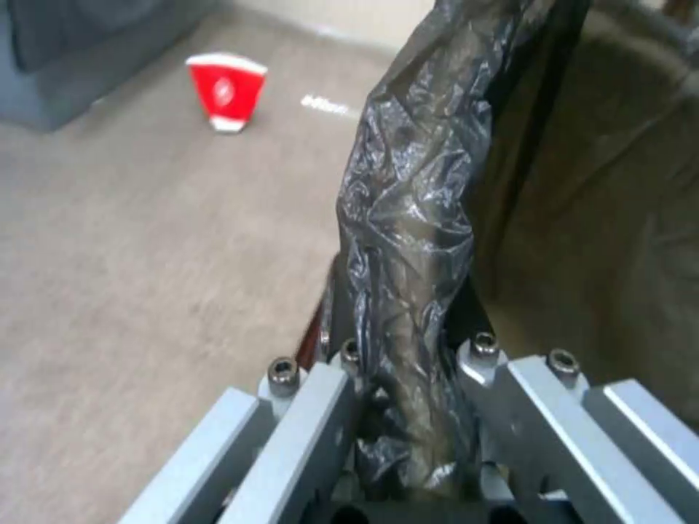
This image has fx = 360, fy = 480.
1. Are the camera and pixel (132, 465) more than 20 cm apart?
Yes.
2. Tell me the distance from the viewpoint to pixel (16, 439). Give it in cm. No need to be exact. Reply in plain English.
From the viewpoint of this photo, pixel (16, 439) is 35 cm away.
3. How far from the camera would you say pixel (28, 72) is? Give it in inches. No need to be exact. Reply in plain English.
The camera sees pixel (28, 72) at a depth of 21 in.
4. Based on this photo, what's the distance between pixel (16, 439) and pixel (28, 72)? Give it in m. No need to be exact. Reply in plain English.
Pixel (16, 439) and pixel (28, 72) sit about 0.43 m from each other.
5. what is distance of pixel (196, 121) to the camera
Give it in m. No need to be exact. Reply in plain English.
Pixel (196, 121) has a depth from the camera of 0.75 m.
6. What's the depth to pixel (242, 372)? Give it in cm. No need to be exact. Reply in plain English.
The distance between the lens and pixel (242, 372) is 45 cm.
